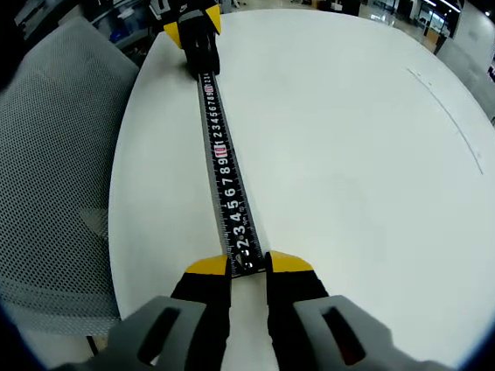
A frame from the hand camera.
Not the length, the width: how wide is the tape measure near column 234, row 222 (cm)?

3 cm

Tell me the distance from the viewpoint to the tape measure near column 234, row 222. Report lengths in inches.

5 in

